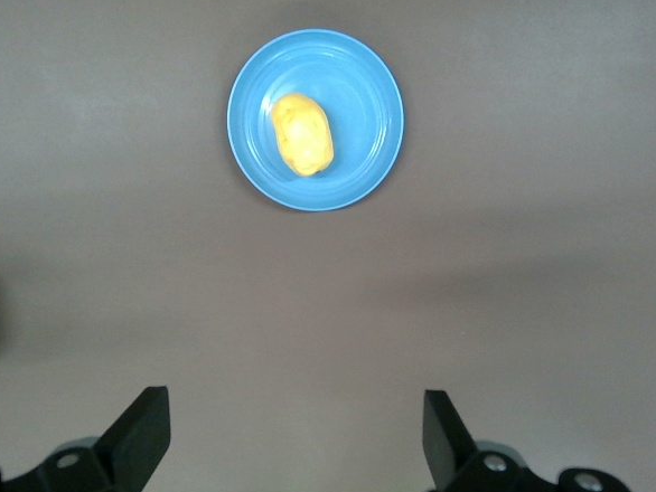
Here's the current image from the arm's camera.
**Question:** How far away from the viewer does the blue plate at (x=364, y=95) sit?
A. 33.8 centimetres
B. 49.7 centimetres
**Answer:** B. 49.7 centimetres

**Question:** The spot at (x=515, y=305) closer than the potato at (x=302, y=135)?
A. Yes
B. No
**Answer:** B. No

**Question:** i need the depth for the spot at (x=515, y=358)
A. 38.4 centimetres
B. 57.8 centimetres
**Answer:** B. 57.8 centimetres

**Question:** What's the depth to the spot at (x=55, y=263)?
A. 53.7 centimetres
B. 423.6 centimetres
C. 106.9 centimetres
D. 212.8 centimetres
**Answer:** A. 53.7 centimetres

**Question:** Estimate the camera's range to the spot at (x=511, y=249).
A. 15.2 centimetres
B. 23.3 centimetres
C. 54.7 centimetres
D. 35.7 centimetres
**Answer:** C. 54.7 centimetres

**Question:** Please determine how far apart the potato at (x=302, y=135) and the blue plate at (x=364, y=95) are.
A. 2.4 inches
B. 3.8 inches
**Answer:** B. 3.8 inches

